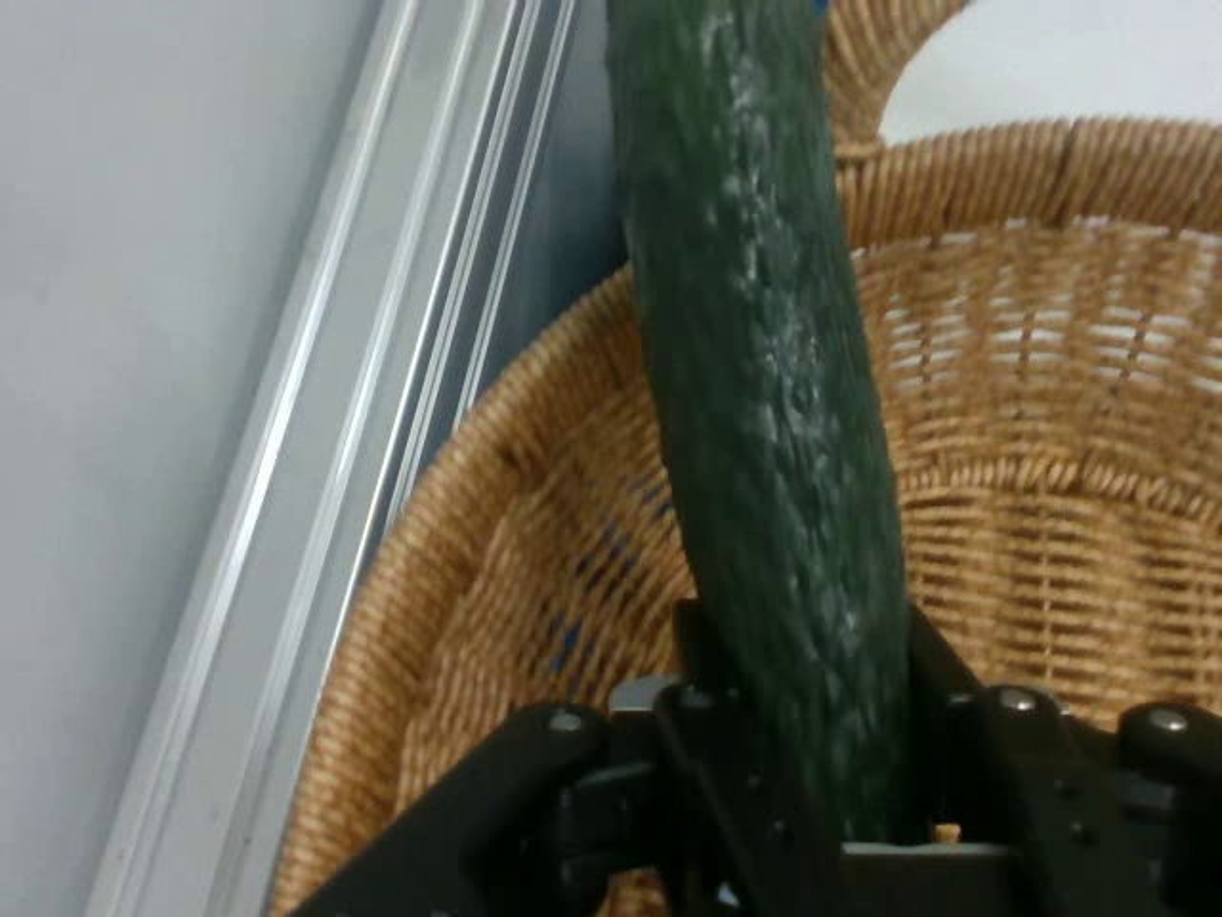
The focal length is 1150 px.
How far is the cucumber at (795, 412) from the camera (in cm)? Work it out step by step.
Physical span ≈ 2.9 cm
Edge pixels: (661, 434), (878, 399)
Span in pixels = √((878 − 661)² + (434 − 399)²) = 220 px
Distance from the camera = focal length × physical span / span in pixels = 1150 × 2.9 / 220 = 15.2 cm
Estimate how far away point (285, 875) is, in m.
0.207
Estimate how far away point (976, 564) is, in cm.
26.8
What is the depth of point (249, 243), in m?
0.385
